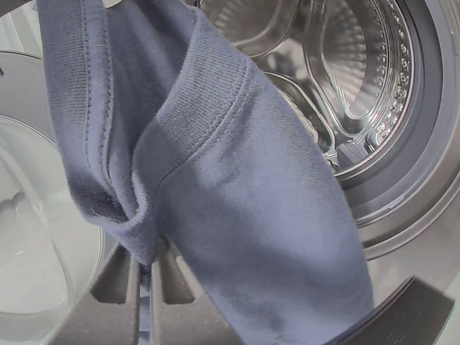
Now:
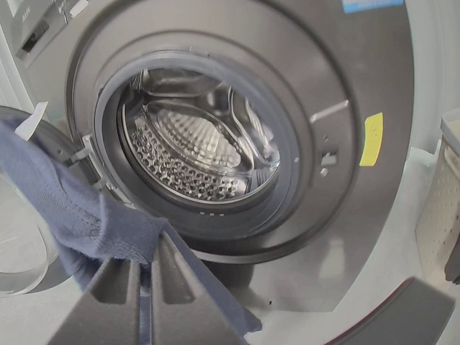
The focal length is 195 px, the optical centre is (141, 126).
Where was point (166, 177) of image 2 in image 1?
hidden
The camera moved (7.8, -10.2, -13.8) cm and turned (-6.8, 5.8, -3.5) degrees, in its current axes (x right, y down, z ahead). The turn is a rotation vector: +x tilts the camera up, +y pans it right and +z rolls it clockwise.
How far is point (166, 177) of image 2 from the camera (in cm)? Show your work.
Same point in image 1: hidden, so can't triangulate
Estimated depth ≈ 47.9 cm
